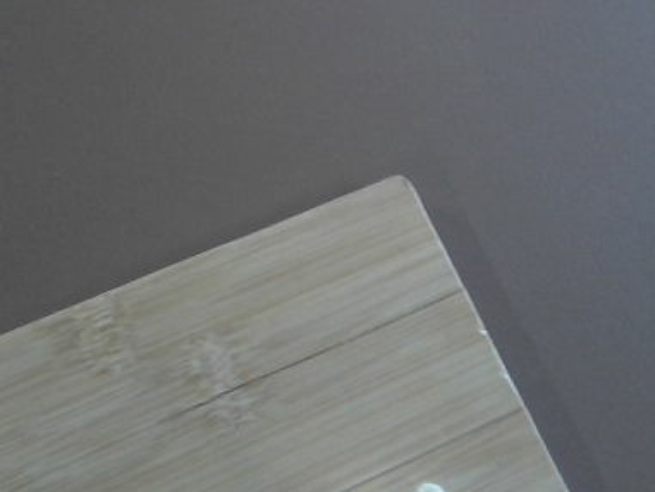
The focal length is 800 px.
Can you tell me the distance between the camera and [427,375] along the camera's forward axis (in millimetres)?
188

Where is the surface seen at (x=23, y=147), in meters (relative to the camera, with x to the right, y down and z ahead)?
(-0.082, -0.027, 0.214)

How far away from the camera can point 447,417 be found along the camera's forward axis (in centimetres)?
18.5

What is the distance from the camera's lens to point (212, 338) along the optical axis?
0.614 ft

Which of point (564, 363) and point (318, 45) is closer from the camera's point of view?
point (564, 363)

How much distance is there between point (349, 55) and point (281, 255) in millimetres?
68

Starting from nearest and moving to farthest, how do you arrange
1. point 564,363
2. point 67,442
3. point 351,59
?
point 67,442
point 564,363
point 351,59

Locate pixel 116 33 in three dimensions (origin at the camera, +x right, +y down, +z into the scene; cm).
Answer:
(-6.0, -6.0, 22.5)

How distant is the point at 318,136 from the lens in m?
0.220

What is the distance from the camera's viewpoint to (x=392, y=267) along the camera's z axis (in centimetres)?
19.6

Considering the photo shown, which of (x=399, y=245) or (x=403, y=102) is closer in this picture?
(x=399, y=245)

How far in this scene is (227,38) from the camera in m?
0.227

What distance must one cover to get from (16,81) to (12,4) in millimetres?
25

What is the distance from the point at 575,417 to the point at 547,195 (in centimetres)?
5.9

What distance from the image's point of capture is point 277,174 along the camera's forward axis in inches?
8.51

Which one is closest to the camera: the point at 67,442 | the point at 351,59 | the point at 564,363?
the point at 67,442

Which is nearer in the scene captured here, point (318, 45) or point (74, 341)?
point (74, 341)

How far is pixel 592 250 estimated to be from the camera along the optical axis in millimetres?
216

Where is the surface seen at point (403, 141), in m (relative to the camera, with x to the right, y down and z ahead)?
(0.021, -0.029, 0.221)

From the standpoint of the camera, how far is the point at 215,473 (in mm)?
178

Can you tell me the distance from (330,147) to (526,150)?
5.5cm

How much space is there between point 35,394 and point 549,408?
0.124 m
